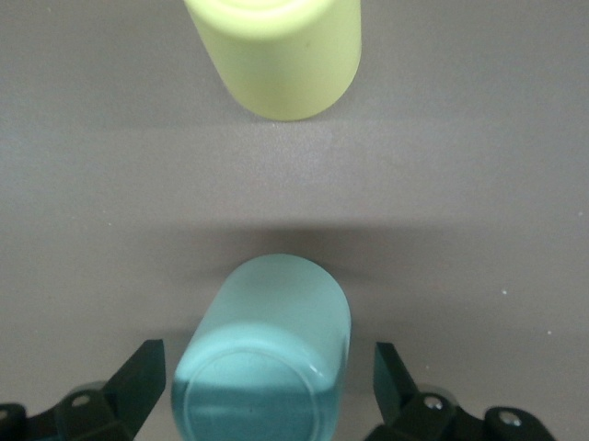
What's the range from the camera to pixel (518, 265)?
7.3 inches or so.
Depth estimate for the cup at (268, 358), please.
Around 4.3 inches.
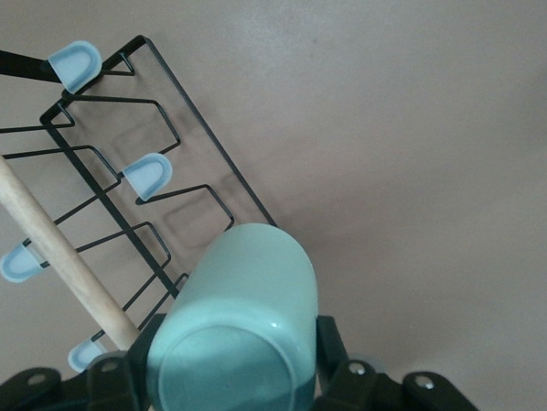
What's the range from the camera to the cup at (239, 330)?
4.5 inches or so.
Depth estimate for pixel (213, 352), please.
Around 4.5 inches.
